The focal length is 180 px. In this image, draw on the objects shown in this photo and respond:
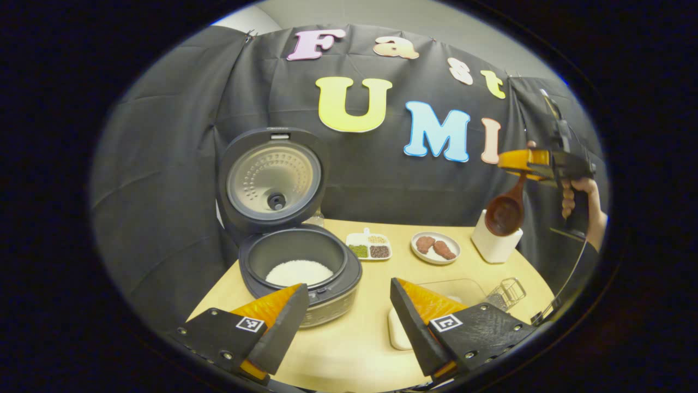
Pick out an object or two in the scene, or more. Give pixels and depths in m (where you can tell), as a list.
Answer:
- white chopstick holder (495, 243): 0.470 m
- wooden spoon (504, 213)
- clear container (458, 289)
- pale worktop (354, 349)
- round plate (435, 247): 0.614 m
- small wire basket (507, 292)

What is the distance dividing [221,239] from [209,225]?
0.454ft

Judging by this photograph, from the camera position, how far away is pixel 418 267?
52.4cm

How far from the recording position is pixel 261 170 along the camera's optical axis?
0.32 m

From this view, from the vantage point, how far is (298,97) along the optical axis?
2.084ft

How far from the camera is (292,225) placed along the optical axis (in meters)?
0.43

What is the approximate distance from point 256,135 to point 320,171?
17.9cm

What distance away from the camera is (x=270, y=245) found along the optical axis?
0.39m

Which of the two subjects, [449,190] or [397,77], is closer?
[397,77]

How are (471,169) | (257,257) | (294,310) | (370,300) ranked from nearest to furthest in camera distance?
(294,310) → (257,257) → (370,300) → (471,169)

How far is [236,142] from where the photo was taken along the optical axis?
0.24 m

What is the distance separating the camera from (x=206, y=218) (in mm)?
631

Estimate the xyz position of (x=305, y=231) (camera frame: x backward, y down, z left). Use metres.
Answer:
(-0.421, 0.086, 0.112)

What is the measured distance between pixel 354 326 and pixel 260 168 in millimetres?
445

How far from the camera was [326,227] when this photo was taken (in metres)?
0.74

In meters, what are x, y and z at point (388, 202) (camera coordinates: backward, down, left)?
(-0.816, 0.008, -0.183)

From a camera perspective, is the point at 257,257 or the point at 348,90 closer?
the point at 257,257

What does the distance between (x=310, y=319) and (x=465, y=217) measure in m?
0.96
